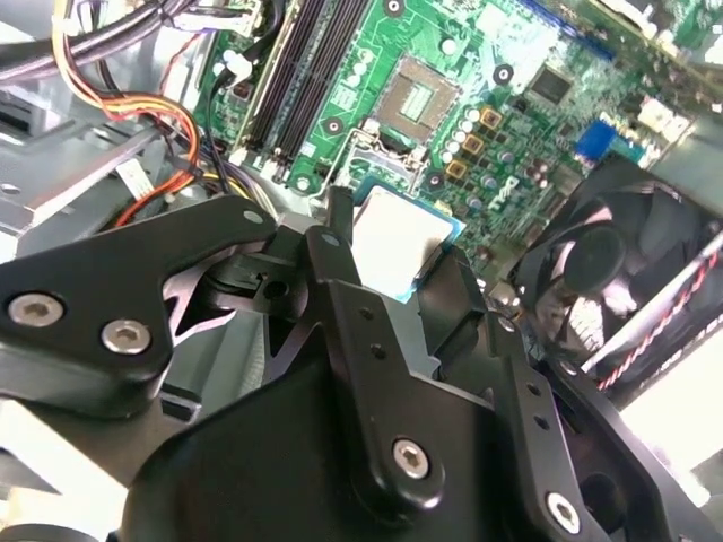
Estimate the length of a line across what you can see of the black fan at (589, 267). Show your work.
True size ≈ 8.8 cm
Edges: (536, 321), (669, 189)
Apparent size = sqrt((669 - 536)^2 + (321 - 189)^2) = 187 px
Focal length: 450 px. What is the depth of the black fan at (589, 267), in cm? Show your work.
Distance = focal length * true size / apparent size = 450 * 8.8 / 187 = 21.2 cm
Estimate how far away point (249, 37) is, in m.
0.246
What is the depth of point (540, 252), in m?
0.262
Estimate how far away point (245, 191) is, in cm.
29.6
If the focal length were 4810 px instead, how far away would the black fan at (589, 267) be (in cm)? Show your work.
Distance = focal length * true size / apparent size = 4810 * 8.8 / 187 = 226.4 cm
